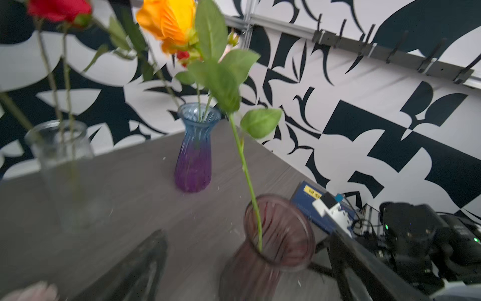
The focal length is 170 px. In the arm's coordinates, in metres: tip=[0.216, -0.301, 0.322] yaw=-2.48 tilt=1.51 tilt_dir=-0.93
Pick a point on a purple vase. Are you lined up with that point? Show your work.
Purple vase: at (193, 174)
Going straight down, the gripper lands: below the picture
Gap right in the picture ≈ -0.086 m
Gap up in the picture ≈ 0.301 m
Picture right, in the arm's axes = (cos(yaw), sin(yaw)) = (cos(-2.48), sin(-2.48)) = (-0.789, -0.614)
Picture up, in the arm's axes = (-sin(yaw), cos(yaw)) = (0.614, -0.789)
Move = gap right × picture right + gap up × picture up = -0.086 × (-0.789, -0.614) + 0.301 × (0.614, -0.789) = (0.253, -0.185) m
Target = tip + move = (0.216, -0.301) + (0.253, -0.185) = (0.469, -0.486) m
Distance to move = √(0.253² + (-0.185)²) = 0.313 m
Lined up (within 0.02 m)? 0.313 ≥ 0.02, so no
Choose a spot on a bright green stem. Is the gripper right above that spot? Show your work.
Bright green stem: at (206, 116)
Going straight down, the gripper lands: below the picture
Gap right in the picture ≈ -0.077 m
Gap up in the picture ≈ 0.345 m
Picture right, in the arm's axes = (cos(yaw), sin(yaw)) = (cos(-2.48), sin(-2.48)) = (-0.789, -0.614)
Picture up, in the arm's axes = (-sin(yaw), cos(yaw)) = (0.614, -0.789)
Move = gap right × picture right + gap up × picture up = -0.077 × (-0.789, -0.614) + 0.345 × (0.614, -0.789) = (0.273, -0.225) m
Target = tip + move = (0.216, -0.301) + (0.273, -0.225) = (0.489, -0.526) m
Distance to move = √(0.273² + (-0.225)²) = 0.354 m
Lined up (within 0.02 m)? 0.354 ≥ 0.02, so no
